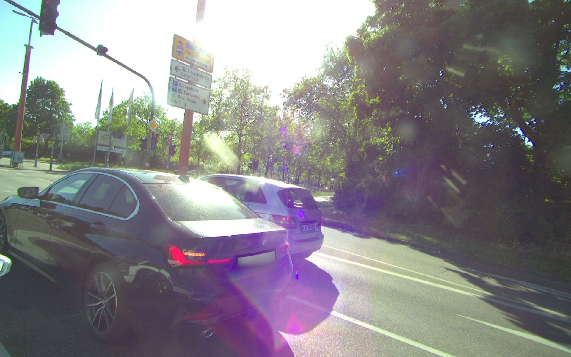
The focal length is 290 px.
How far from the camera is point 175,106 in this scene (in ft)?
41.5

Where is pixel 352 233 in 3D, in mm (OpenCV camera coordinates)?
(2707, 1848, 12033)

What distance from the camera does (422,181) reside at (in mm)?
13378

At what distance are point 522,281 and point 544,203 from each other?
6758 mm

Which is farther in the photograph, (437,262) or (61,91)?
(61,91)

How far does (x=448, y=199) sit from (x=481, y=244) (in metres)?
2.77

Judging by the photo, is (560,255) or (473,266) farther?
(560,255)

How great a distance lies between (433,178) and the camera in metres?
16.0

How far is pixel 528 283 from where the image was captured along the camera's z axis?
720 cm

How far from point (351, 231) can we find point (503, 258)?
5247 mm

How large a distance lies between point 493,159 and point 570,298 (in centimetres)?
1120

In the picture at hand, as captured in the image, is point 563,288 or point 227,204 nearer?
point 227,204

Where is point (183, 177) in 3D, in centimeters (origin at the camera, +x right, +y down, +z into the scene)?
(-127, -10, 362)

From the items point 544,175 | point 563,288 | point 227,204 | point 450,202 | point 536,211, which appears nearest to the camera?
point 227,204

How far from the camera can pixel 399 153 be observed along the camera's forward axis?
12.7m

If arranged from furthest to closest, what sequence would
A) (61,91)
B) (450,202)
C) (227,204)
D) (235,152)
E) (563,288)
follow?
(61,91) → (235,152) → (450,202) → (563,288) → (227,204)

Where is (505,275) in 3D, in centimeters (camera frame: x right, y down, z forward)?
(580, 227, 779)

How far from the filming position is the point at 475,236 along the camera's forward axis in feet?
38.0

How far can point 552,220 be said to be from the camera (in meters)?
10.8

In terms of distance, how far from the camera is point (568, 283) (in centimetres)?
765

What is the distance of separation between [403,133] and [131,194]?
37.1 feet

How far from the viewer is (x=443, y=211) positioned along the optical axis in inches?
500

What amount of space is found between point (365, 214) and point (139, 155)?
73.8 m
